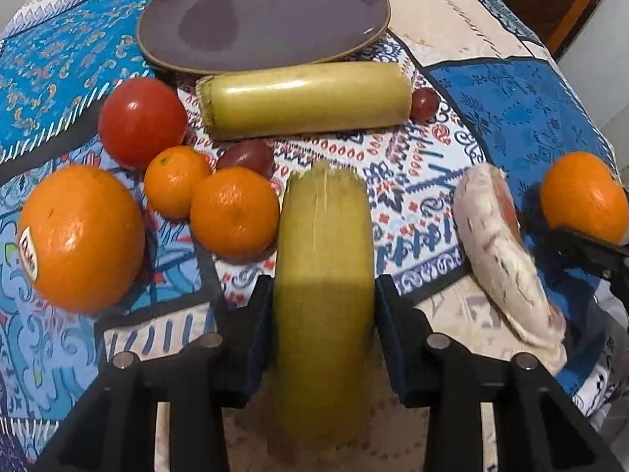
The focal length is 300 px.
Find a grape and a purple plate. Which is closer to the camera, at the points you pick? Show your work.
Grape: at (246, 155), depth: about 13.3 cm
Purple plate: at (263, 17), depth: about 19.4 cm
Depths: 13.3 < 19.4
Closer to the camera: grape
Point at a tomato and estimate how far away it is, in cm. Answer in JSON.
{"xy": [143, 121], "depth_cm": 11.7}
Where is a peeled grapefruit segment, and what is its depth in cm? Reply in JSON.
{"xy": [505, 264], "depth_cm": 11.3}
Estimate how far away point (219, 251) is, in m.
0.112
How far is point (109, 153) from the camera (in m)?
0.122
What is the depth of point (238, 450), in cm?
8.5
